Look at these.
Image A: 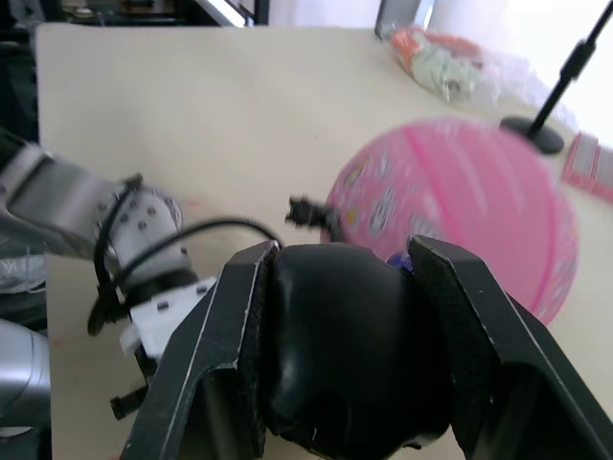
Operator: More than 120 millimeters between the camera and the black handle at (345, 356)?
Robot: no
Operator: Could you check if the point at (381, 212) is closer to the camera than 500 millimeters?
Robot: yes
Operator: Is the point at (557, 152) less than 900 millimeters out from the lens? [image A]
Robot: yes
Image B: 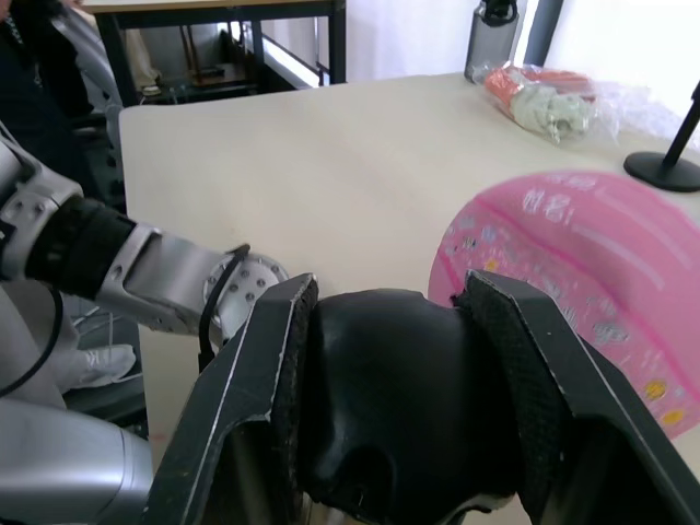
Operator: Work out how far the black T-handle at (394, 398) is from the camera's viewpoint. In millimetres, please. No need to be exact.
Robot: 70 millimeters
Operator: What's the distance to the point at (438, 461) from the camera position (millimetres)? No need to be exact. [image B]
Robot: 65 millimeters
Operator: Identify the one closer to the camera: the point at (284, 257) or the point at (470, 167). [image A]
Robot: the point at (284, 257)
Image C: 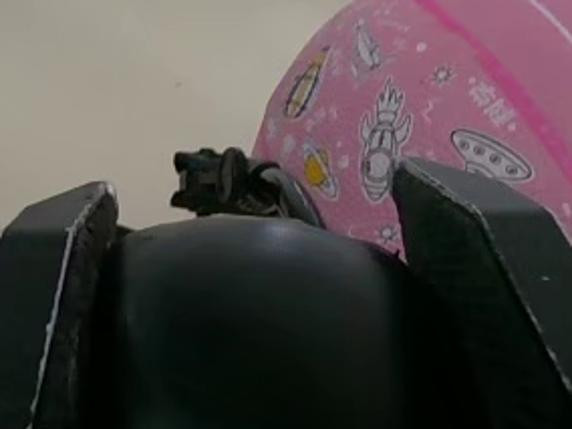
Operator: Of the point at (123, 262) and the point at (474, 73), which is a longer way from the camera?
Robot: the point at (474, 73)
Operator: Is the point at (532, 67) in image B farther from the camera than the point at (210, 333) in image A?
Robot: yes
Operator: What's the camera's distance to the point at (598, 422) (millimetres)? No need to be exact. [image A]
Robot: 52 millimeters
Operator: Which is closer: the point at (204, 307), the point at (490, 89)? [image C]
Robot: the point at (204, 307)
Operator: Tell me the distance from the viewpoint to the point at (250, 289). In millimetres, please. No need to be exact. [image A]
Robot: 70 millimeters
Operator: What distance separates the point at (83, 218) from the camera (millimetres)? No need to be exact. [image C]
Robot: 77 millimeters
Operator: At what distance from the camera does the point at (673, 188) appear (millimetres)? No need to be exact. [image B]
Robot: 572 millimeters
